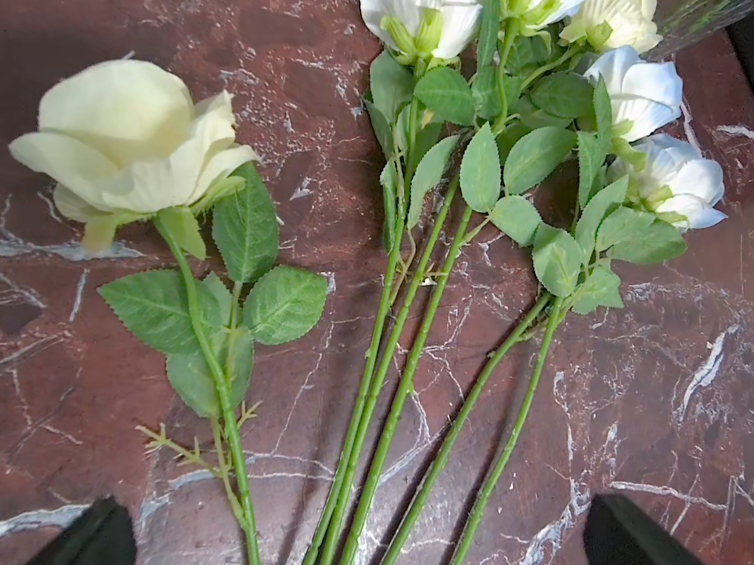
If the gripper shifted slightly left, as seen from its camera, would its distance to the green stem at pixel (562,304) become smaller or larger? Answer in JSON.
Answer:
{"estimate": "larger"}
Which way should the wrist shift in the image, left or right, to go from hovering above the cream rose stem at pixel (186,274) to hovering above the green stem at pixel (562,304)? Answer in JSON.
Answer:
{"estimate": "right"}
